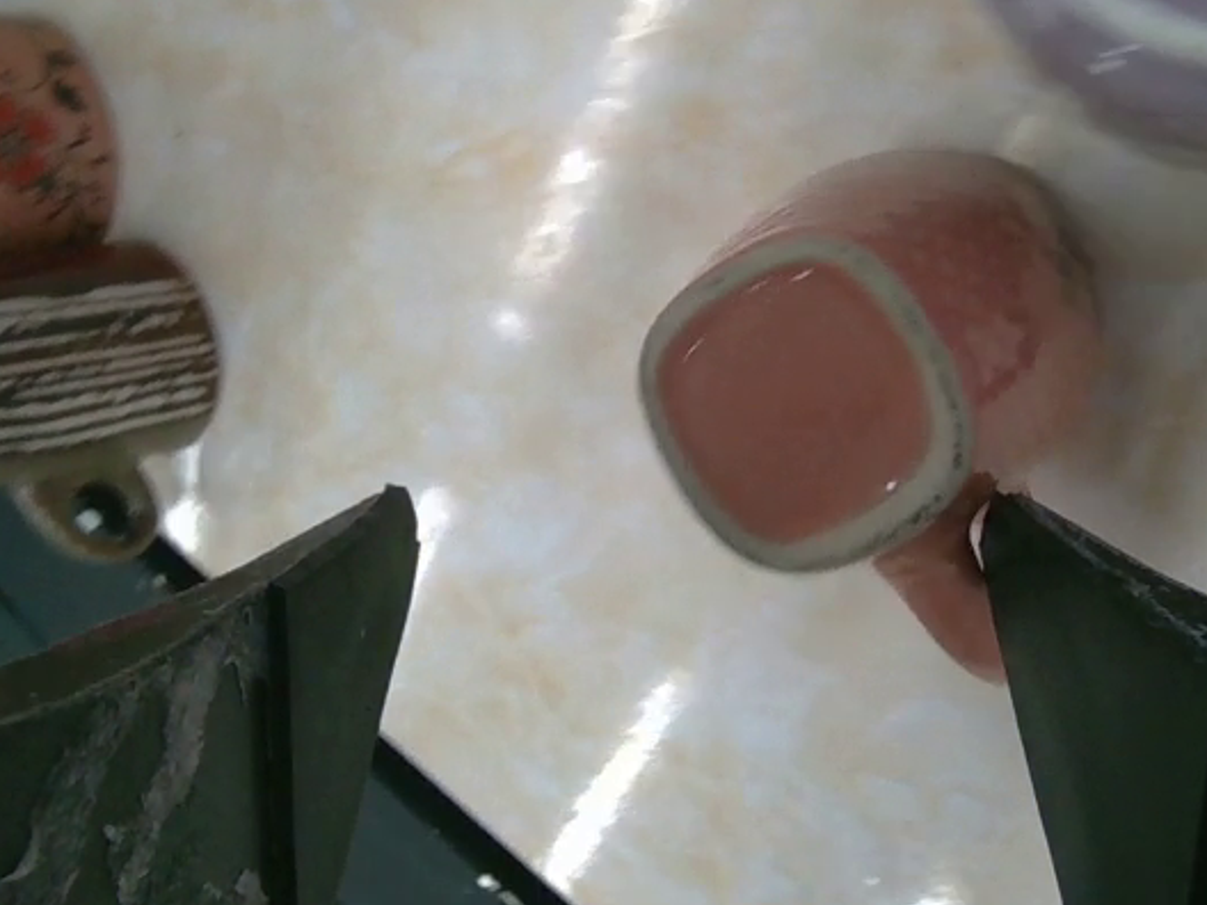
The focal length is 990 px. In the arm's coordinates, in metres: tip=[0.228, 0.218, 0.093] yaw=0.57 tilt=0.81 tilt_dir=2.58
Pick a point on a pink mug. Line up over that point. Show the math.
Pink mug: at (869, 371)
Where the gripper would land: (847, 421)
Gap right in the image ≈ 0.026 m
Gap up in the image ≈ 0.025 m
Image right, in the arm's axes = (cos(yaw), sin(yaw)) = (cos(0.57), sin(0.57)) = (0.842, 0.540)
Image up, in the arm's axes = (-sin(yaw), cos(yaw)) = (-0.540, 0.842)
Move = gap right · image right + gap up · image up = 0.026 · (0.842, 0.540) + 0.025 · (-0.540, 0.842) = (0.008, 0.035) m
New position = tip + move = (0.228, 0.218) + (0.008, 0.035) = (0.236, 0.253) m
Distance to move = √(0.008² + 0.035²) = 0.036 m
Lined up to begin with (within 0.02 m)? 0.036 ≥ 0.02, so no
